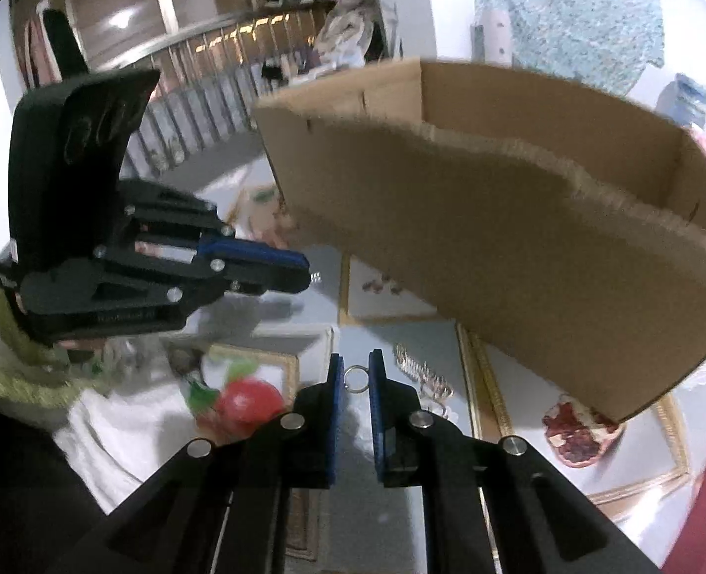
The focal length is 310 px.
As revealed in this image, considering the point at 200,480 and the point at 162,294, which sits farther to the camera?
the point at 162,294

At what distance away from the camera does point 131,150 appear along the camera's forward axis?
1.71 m

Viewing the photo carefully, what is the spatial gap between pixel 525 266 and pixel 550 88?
228 millimetres

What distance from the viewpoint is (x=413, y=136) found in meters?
0.11

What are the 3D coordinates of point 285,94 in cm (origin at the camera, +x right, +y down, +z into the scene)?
(-5.7, -16.2, 21.6)

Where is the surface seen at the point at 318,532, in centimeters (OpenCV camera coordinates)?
(-1.6, 11.5, 10.8)

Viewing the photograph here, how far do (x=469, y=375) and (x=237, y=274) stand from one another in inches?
5.12

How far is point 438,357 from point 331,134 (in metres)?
0.13

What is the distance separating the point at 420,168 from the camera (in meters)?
0.12

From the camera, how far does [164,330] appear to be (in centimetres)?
10.7

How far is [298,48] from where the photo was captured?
6.889 feet

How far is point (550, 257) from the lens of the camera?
9.6 cm

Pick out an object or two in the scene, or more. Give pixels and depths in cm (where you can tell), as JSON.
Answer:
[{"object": "desk", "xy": [406, 308], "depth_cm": 18.9}, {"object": "small metal ring", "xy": [355, 376]}]

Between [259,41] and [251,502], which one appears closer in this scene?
[251,502]

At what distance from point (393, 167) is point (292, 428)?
0.373ft

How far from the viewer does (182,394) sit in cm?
17.4

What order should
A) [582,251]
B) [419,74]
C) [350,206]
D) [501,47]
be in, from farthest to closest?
[501,47] → [419,74] → [350,206] → [582,251]

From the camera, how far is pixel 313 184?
200mm
